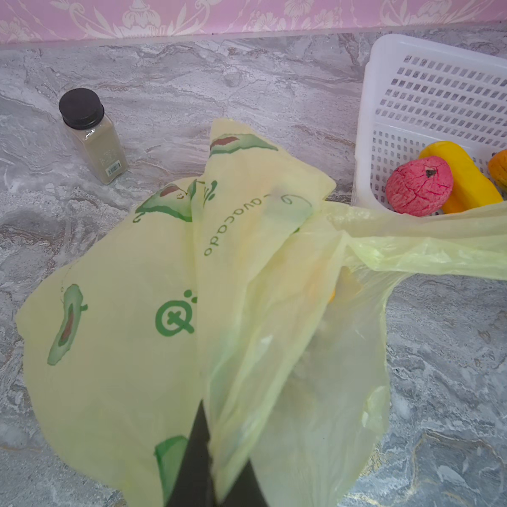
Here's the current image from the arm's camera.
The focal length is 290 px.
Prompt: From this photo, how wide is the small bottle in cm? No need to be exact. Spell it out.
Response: Four centimetres.

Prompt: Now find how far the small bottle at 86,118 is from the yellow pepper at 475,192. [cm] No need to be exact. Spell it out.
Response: Forty-six centimetres.

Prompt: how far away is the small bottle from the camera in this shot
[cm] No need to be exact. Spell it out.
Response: Thirty centimetres.

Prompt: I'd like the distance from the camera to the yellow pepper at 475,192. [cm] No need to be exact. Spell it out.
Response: Thirty-five centimetres.

